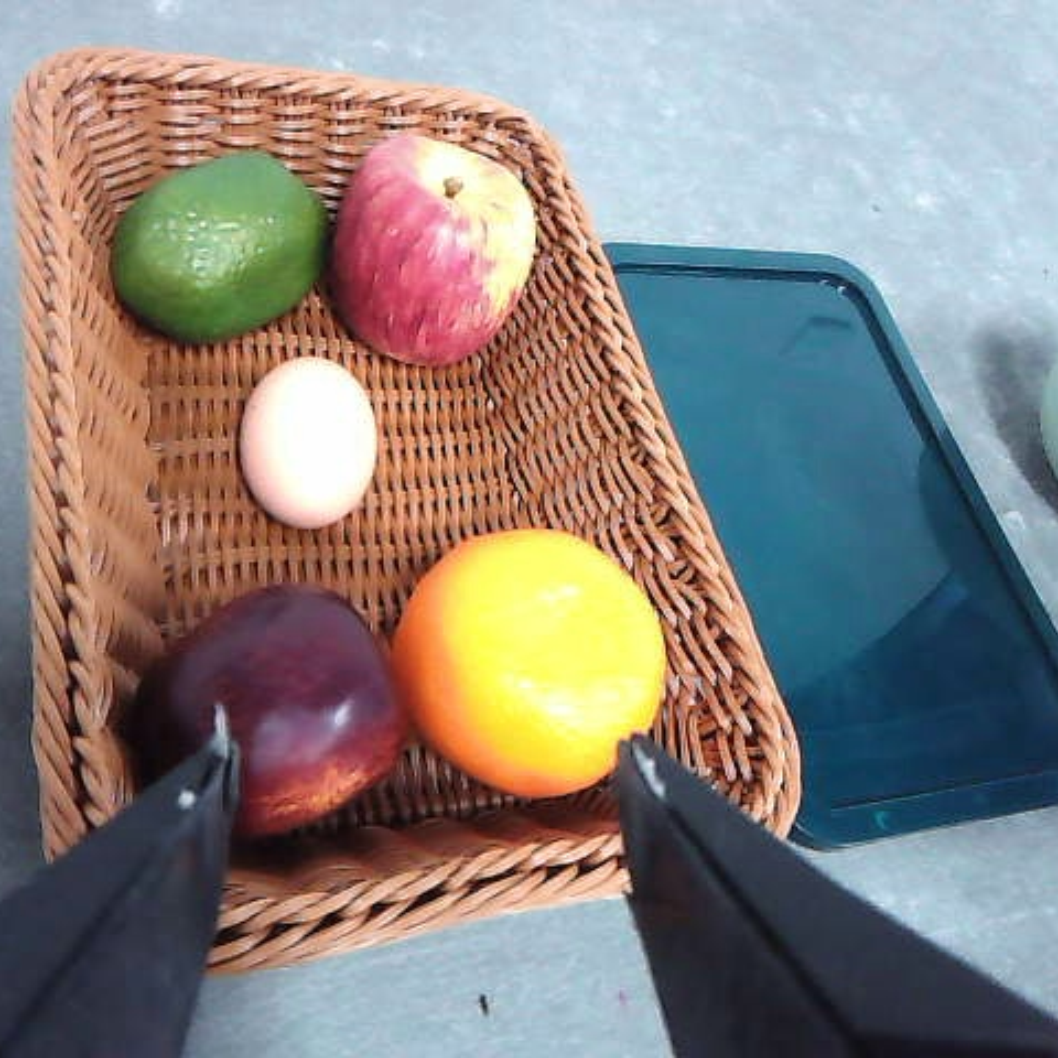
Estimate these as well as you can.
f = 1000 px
Measuring horizontal pixel position from the image's left edge, is the red-yellow apple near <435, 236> farther from that edge than the green fruit near <219, 247>?
yes
Keeping the green fruit near <219, 247> visible while masking the red-yellow apple, from which side of the image should a card slide in: left or right?
right
Left or right: which direction should I push the egg near <307, 419> to close its gap with the photo's centre line?
right
